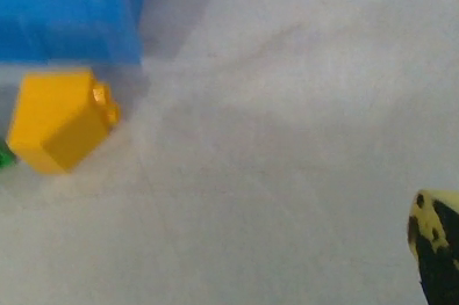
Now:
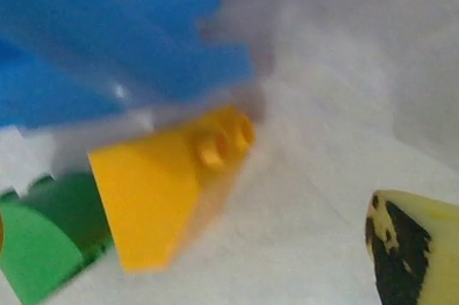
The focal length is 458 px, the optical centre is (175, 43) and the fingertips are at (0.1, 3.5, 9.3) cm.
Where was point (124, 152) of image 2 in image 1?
[55, 81]
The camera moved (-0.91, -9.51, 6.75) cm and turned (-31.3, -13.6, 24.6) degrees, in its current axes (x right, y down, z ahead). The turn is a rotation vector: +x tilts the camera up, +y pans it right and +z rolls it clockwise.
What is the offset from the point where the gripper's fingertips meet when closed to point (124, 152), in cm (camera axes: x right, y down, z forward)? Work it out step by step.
Same point in image 1: (55, 81)
Lens distortion: small
With the camera's turn undone = (55, 81) rotated by (31.3, 13.6, -24.6) degrees = (132, -148)
Disparity in y = -148 − 152 = -300 px
Pixels from centre = -148 − 43 = -191 px
Depth = (focal length × move down − pixels from centre × move ahead) / disparity = (458 × (-9.51) − (-191) × 6.75) / (-300) = (-4355.58 − (-1289.25)) / (-300) = -3066.33 / (-300) = 10.2 cm
Right of the camera = (x − centre x) × depth / focal length = (124 − 175) × 10.2 / 458 = -1.1 cm
Down from the camera = (y − centre y) × depth / focal length = (152 − 43) × 10.2 / 458 = 2.4 cm
From the fingertips = (right, down, depth) − fingertips = (-1.1, 2.4, 10.2) − (0.1, 3.5, 9.3) = (-1.2, -1.1, 0.9) cm
If I closed now, would that point be between the fingertips? maybe
